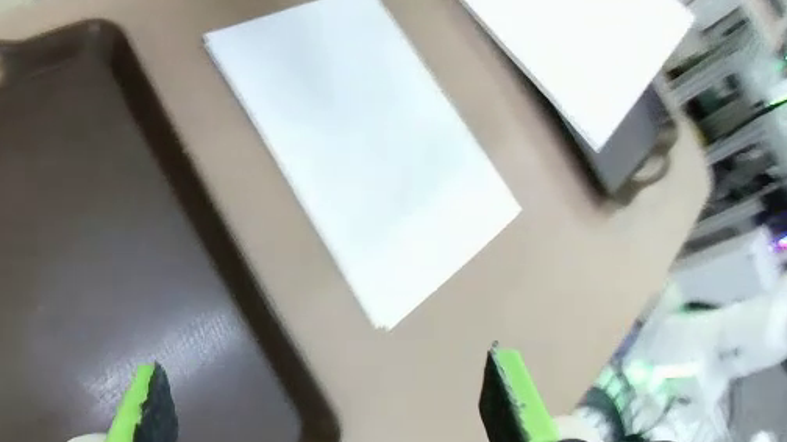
What would the paper at (394, 181) measure tip to tip? Answer in cm.
~30.0cm.
closer to camera: the dark brown handled tray or the paper at (394, 181)?
The dark brown handled tray.
